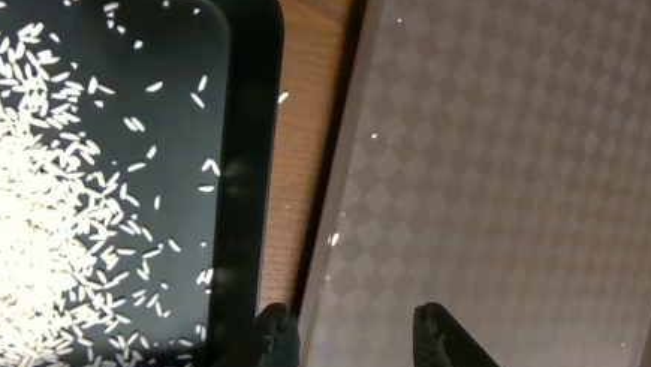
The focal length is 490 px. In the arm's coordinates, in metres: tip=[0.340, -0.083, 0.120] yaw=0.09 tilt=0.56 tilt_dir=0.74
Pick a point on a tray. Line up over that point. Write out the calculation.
Tray: pixel (563, 8)
Going straight down, the gripper lands at: (214, 199)
Offset right in the picture ~ 0.197 m
Offset up in the picture ~ 0.096 m
Picture right, in the arm's axes = (cos(yaw), sin(yaw)) = (cos(0.09), sin(0.09)) = (0.996, 0.090)
Picture up, in the arm's axes = (-sin(yaw), cos(yaw)) = (-0.090, 0.996)
Move = offset right * picture right + offset up * picture up = 0.197 * (0.996, 0.090) + 0.096 * (-0.090, 0.996) = (0.188, 0.113) m
Goal = tip + move = (0.340, -0.083) + (0.188, 0.113) = (0.528, 0.030) m
Length of the move = sqrt(0.188**2 + 0.113**2) = 0.219 m
Lined up to begin with (within 0.02 m)? 0.219 >= 0.02, so no
